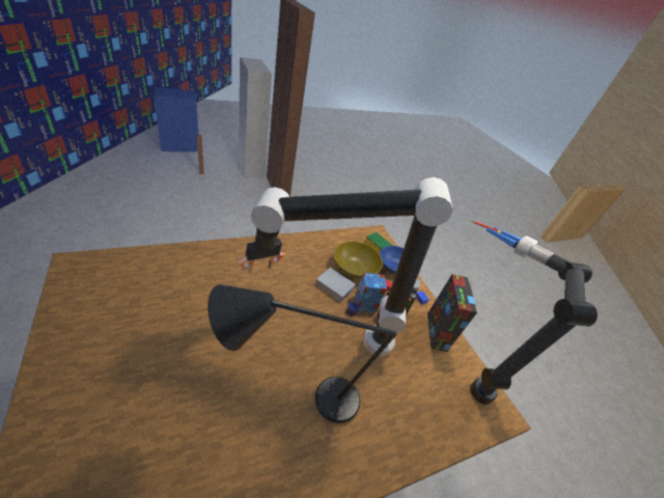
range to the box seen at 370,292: 4 feet
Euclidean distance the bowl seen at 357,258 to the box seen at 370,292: 1 foot
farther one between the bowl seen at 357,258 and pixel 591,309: the bowl seen at 357,258
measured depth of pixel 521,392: 7 feet
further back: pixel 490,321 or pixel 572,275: pixel 490,321
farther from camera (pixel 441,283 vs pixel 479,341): pixel 441,283
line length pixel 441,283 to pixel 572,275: 6 feet
